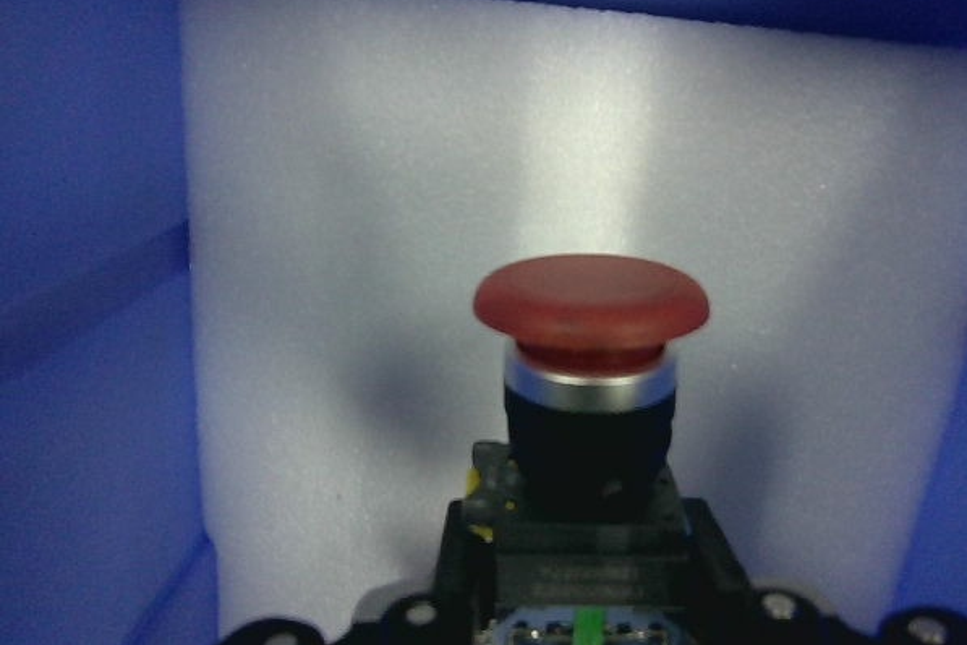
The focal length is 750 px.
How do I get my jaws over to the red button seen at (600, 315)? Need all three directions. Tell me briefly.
It needs 0.2 centimetres right, 5.4 centimetres up and 2.6 centimetres back.
